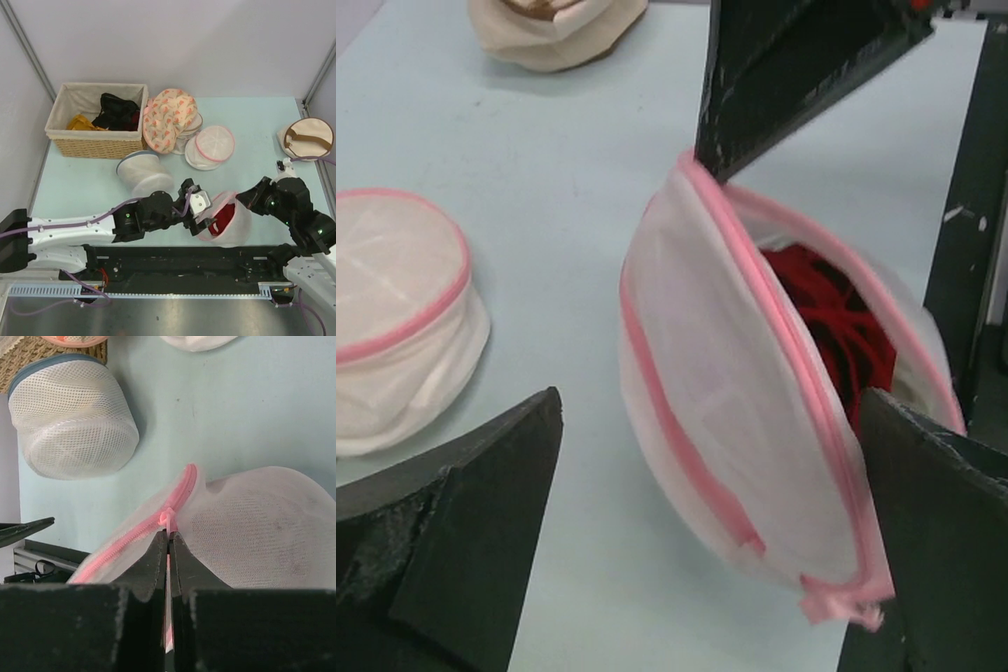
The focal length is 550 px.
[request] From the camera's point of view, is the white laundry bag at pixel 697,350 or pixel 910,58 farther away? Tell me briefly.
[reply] Pixel 910,58, by depth.
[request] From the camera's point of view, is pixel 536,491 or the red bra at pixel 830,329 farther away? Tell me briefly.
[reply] The red bra at pixel 830,329, by depth.
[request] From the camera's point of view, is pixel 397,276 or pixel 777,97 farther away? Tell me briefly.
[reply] Pixel 397,276, by depth.
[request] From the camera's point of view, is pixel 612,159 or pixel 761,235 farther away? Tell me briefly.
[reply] Pixel 612,159, by depth.
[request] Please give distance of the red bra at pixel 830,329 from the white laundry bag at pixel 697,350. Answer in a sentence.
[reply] That's roughly 6.3 centimetres.
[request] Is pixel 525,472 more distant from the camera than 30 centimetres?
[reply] No.
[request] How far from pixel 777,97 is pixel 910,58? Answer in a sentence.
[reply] It comes to 38.3 centimetres.
